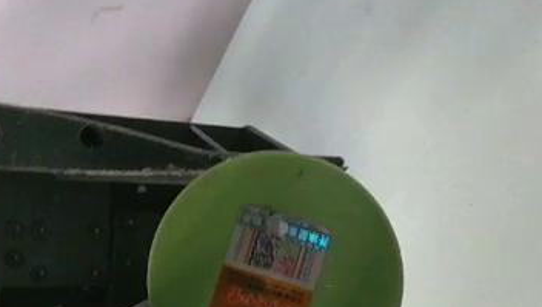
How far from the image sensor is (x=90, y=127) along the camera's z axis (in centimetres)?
22.8

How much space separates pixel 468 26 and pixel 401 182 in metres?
0.139

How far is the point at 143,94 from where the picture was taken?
0.812 metres

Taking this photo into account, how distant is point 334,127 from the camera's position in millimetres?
623

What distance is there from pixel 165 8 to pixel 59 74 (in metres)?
0.134

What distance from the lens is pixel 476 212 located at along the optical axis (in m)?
0.491

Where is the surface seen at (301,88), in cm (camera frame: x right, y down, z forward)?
(3.2, -6.3, 66.9)

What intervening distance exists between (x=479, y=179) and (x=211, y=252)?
0.410 m

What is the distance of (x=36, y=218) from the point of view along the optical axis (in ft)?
0.785

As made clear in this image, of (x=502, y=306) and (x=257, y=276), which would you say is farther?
(x=502, y=306)

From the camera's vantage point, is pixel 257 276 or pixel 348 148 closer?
pixel 257 276

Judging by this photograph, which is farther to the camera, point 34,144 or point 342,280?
point 34,144

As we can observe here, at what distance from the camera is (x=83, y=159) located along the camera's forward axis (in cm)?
22.5

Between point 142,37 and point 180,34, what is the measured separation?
45mm

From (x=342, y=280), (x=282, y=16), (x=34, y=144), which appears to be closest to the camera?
(x=342, y=280)

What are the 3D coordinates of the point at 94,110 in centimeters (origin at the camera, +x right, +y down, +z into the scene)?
(-19.4, -4.6, 79.1)

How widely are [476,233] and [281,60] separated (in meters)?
0.301

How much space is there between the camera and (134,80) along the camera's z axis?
79.7 cm

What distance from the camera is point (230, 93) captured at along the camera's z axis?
0.752 m

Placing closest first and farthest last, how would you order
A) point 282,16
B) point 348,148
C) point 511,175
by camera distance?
point 511,175
point 348,148
point 282,16

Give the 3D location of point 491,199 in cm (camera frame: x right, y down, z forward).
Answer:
(16.7, 3.4, 48.5)

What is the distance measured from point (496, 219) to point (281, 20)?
34.0 cm

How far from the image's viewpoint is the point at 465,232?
19.46 inches
